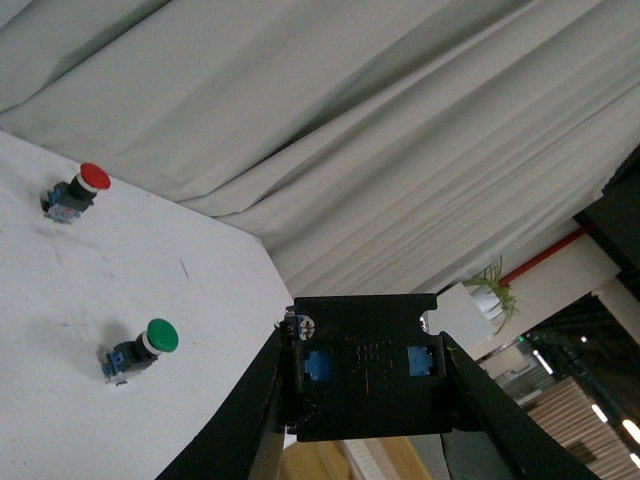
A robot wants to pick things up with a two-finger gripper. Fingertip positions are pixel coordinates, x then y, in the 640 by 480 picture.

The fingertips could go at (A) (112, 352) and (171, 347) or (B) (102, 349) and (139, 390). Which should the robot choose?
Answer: A

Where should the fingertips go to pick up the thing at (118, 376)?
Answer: [[126, 325], [161, 371]]

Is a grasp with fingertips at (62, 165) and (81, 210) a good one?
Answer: Yes

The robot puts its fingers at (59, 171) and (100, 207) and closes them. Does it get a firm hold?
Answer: Yes

